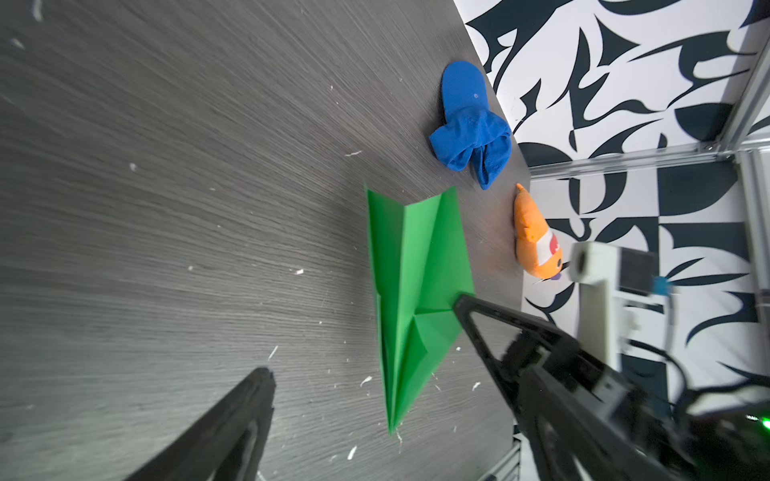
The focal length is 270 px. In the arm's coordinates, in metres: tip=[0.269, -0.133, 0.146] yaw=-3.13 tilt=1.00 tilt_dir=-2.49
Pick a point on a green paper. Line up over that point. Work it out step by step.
Green paper: at (418, 237)
Going straight down, the gripper lands at: (230, 321)
Offset right in the picture ≈ 0.111 m
Offset up in the picture ≈ 0.053 m
Picture right, in the arm's axes = (cos(yaw), sin(yaw)) = (cos(-3.13), sin(-3.13)) = (-1.000, -0.012)
Picture up, in the arm's axes = (-sin(yaw), cos(yaw)) = (0.012, -1.000)
Move = offset right × picture right + offset up × picture up = 0.111 × (-1.000, -0.012) + 0.053 × (0.012, -1.000) = (-0.110, -0.054) m
Target = tip + move = (0.269, -0.133) + (-0.110, -0.054) = (0.159, -0.187) m
Distance to move = √((-0.110)² + (-0.054)²) = 0.123 m
Lined up to begin with (within 0.02 m)? 0.123 ≥ 0.02, so no
